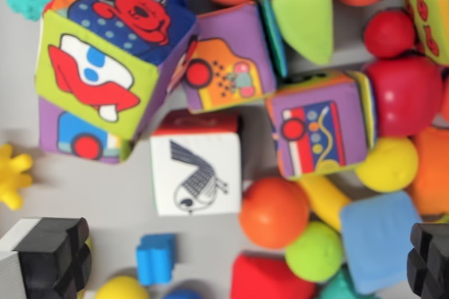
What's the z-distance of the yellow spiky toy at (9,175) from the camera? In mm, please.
401 millimeters

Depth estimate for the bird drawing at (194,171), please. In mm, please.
361 millimeters

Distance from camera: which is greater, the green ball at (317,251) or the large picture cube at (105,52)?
the green ball

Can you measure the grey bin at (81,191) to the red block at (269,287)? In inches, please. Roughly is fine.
9 inches

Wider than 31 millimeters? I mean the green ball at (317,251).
yep

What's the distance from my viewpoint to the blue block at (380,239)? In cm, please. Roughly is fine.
38 centimeters

